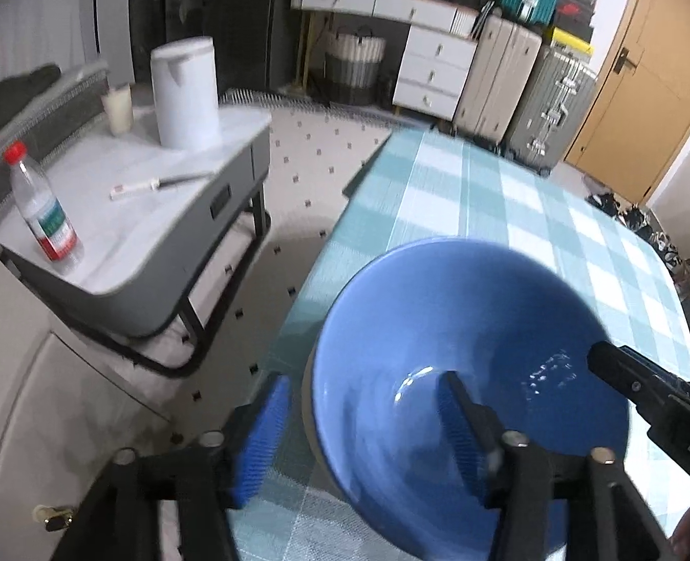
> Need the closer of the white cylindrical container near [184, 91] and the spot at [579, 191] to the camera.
The white cylindrical container near [184, 91].
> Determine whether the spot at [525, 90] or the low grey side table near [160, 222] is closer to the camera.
The low grey side table near [160, 222].
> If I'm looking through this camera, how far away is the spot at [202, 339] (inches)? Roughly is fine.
25 inches.
